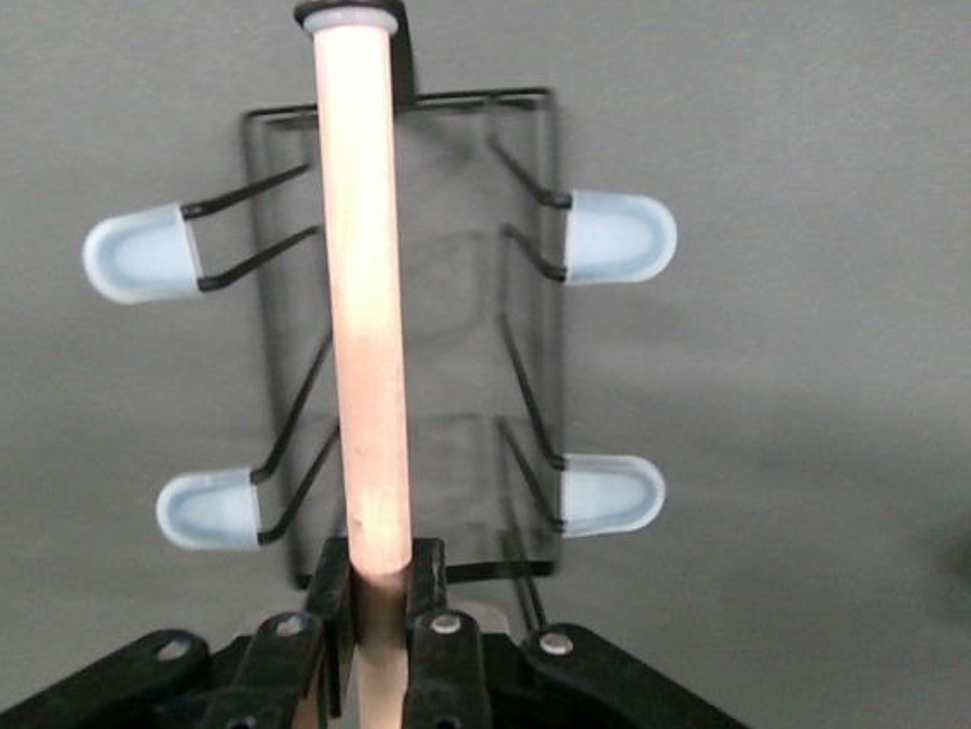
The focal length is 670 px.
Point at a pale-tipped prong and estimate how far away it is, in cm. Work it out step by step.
Position in the image: (615, 494)
Endpoints: (561, 496), (664, 496)
Apparent size = 664 − 561 = 103 px
Actual size ≈ 2.6 cm
Distance from the camera = focal length × actual size / apparent size = 670 × 2.6 / 103 = 16.9 cm
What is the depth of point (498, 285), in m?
0.310
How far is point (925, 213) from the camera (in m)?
0.304
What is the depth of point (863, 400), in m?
0.322
